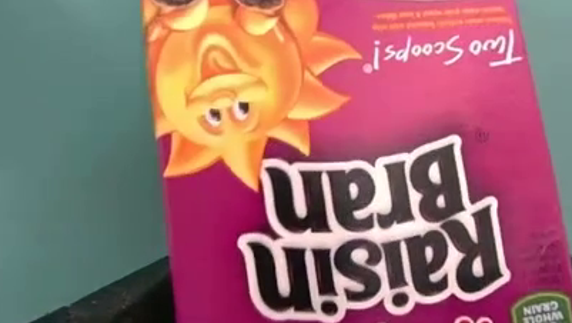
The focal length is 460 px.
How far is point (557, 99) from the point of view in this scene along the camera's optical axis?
0.432 feet

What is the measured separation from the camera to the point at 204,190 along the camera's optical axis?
76 millimetres

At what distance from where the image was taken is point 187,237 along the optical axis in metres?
0.07

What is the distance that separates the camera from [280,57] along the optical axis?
8.0 cm

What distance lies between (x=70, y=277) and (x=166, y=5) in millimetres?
72

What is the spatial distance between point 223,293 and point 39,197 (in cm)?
6.8

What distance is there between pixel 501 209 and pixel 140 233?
0.278 ft

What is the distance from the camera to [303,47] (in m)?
0.08

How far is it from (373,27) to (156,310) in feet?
0.21

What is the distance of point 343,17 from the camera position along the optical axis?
81 mm

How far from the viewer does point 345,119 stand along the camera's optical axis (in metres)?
0.08

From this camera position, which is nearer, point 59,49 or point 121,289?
point 121,289

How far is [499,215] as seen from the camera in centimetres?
7.6

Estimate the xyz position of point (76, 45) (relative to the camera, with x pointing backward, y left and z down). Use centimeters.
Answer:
(-12.3, 5.2, -2.9)

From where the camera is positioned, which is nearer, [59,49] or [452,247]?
[452,247]

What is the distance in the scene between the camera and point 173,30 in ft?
0.26

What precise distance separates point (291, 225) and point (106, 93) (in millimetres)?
71

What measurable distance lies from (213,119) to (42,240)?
6.6cm

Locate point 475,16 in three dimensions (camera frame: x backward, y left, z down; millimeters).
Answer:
(-82, -34, -26)

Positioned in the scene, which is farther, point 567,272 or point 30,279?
point 30,279

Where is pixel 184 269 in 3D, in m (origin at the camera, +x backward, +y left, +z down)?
(-0.073, 0.016, 0.017)
